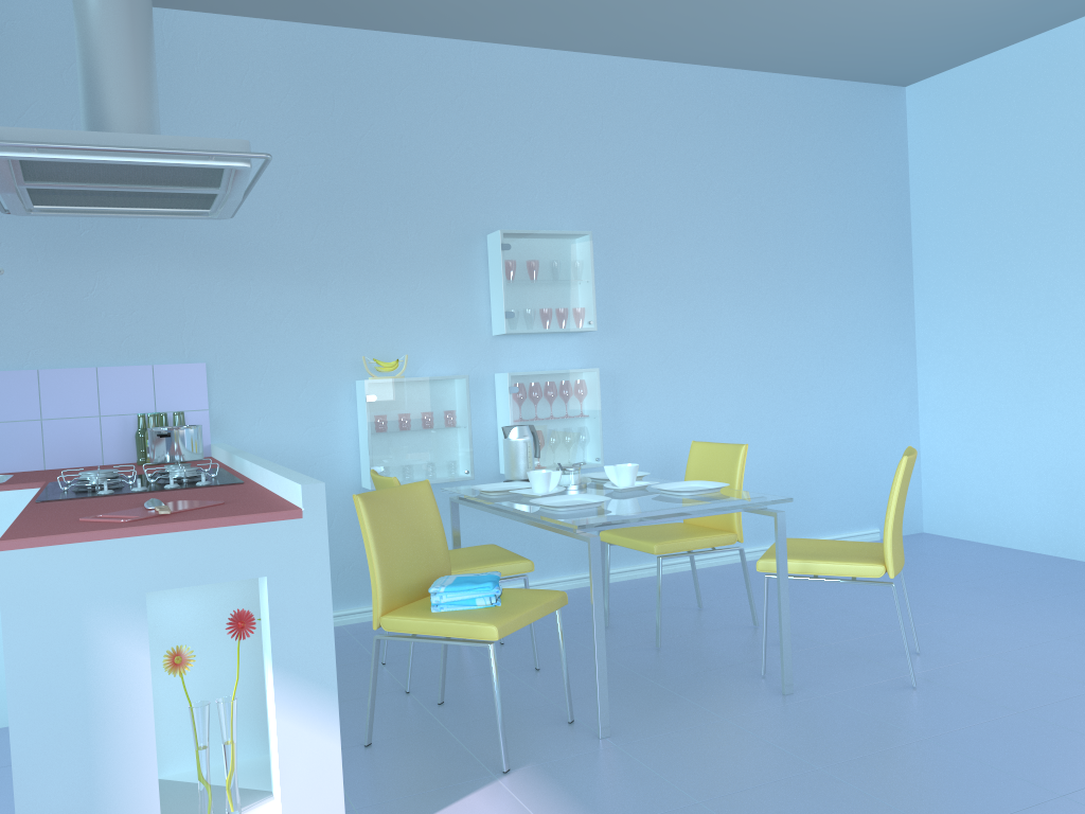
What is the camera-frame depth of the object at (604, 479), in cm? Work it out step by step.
Opposite edges: (582, 474), (648, 475)
Real size across the view ≈ 25.0 cm
Size in the image = √((648 - 582)² + (475 - 474)²) = 66 px
Focal length ≈ 940 px
Distance = focal length × real size / size in the image = 940 × 25.0 / 66 = 356.1 cm
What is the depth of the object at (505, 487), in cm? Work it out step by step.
Opposite edges: (473, 489), (530, 484)
Real size across the view ≈ 20.6 cm
Size in the image = √((530 - 473)² + (489 - 484)²) = 57 px
Distance = focal length × real size / size in the image = 940 × 20.6 / 57 = 339.7 cm
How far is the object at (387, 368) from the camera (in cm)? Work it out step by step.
Opposite edges: (362, 361), (408, 359)
Real size across the view ≈ 19.3 cm
Size in the image = √((408 - 362)² + (361 - 359)²) = 46 px
Distance = focal length × real size / size in the image = 940 × 19.3 / 46 = 394.4 cm
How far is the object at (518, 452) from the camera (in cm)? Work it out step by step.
Opposite edges: (521, 424), (521, 480)
Real size across the view ≈ 21.4 cm
Size in the image = 480 - 424 = 56 px
Distance = focal length × real size / size in the image = 940 × 21.4 / 56 = 359.2 cm
